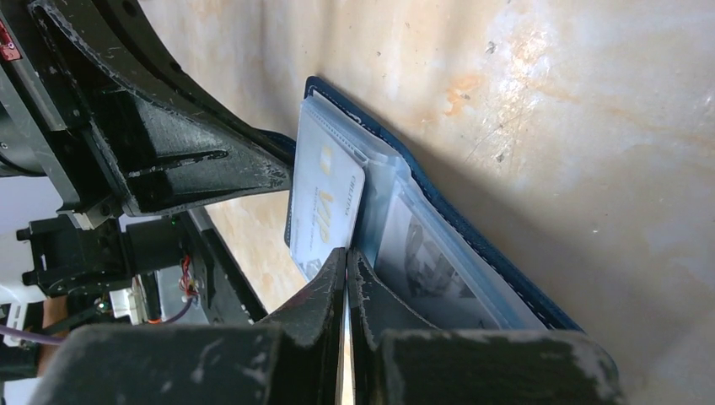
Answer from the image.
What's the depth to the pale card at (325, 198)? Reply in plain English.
Its depth is about 16.2 centimeters.
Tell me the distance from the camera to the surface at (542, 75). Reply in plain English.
I'd say 9.1 centimeters.
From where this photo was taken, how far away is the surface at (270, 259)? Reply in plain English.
The surface at (270, 259) sits about 26.2 centimeters away.
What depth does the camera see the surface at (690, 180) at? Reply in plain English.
That's 7.2 centimeters.
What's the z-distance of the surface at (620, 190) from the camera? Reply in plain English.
I'd estimate 8.1 centimeters.
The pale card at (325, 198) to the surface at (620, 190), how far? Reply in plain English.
Close to 10.9 centimeters.
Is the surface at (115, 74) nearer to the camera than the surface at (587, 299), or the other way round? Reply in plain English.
The surface at (587, 299) is closer.
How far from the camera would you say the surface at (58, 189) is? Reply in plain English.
Close to 16.8 centimeters.
